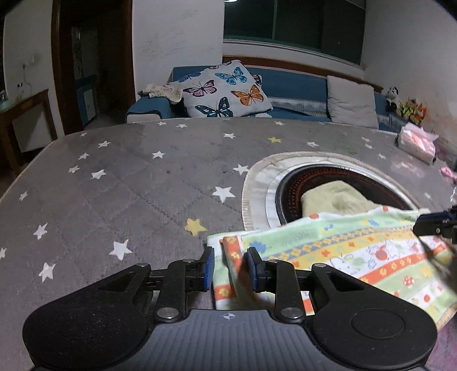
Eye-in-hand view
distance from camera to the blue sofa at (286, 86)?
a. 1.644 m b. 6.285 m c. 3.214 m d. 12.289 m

a

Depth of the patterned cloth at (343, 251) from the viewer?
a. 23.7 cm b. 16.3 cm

b

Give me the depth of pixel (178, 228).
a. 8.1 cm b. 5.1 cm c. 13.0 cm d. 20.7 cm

d

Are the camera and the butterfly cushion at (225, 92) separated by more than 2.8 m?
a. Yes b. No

b

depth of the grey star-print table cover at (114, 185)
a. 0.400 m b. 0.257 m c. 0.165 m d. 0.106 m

b

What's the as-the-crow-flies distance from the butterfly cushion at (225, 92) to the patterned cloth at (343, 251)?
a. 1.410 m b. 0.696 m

a

